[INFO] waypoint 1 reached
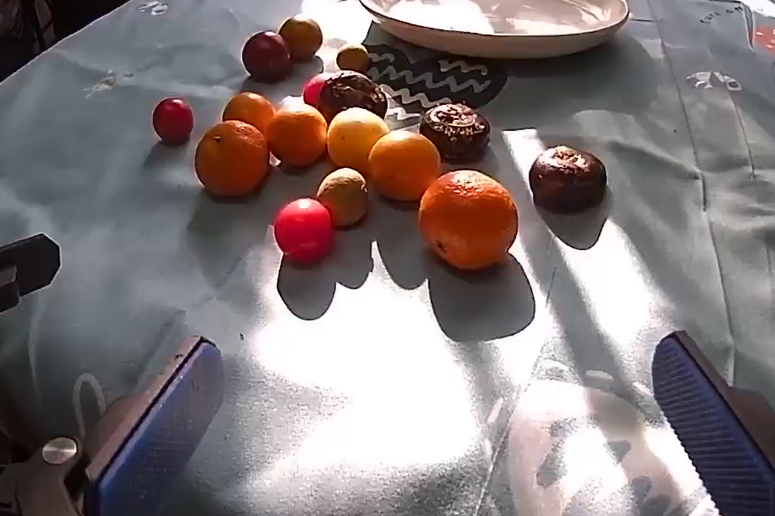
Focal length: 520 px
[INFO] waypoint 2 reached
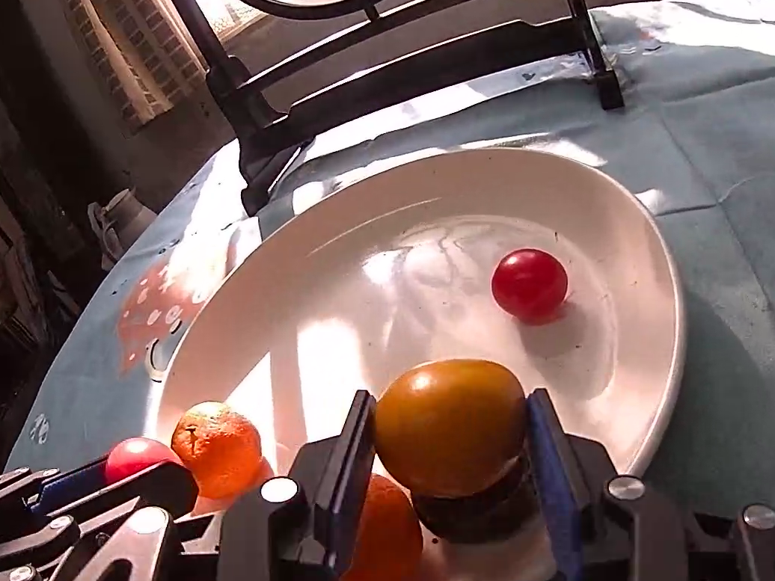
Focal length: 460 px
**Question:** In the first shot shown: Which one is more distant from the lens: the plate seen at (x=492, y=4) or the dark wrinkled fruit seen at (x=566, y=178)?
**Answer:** the plate

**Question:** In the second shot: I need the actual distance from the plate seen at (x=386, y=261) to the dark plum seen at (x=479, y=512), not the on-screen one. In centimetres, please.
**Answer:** 16.8 cm

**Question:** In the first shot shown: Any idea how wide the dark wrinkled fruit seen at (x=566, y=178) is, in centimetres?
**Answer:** 4.3 cm

